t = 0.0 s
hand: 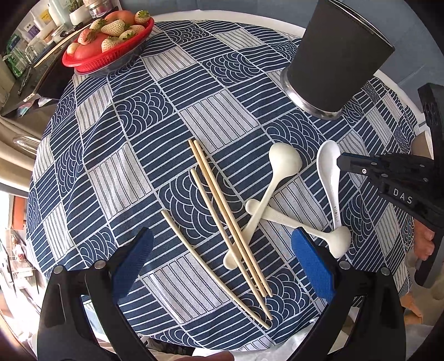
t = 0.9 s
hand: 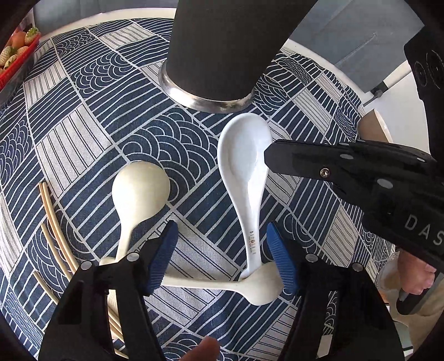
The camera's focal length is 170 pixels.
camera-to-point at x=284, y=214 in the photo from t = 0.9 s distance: 15.8 cm.
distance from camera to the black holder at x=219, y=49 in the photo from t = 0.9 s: 10.2 cm.
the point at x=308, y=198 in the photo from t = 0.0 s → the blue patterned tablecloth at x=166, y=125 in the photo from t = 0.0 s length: 19.4 cm.
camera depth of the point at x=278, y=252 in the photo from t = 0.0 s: 17.0 cm.
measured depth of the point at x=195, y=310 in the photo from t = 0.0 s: 15.2 cm.
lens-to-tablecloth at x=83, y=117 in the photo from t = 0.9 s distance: 11.8 cm.
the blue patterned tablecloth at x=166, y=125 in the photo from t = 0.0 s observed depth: 19.8 cm.
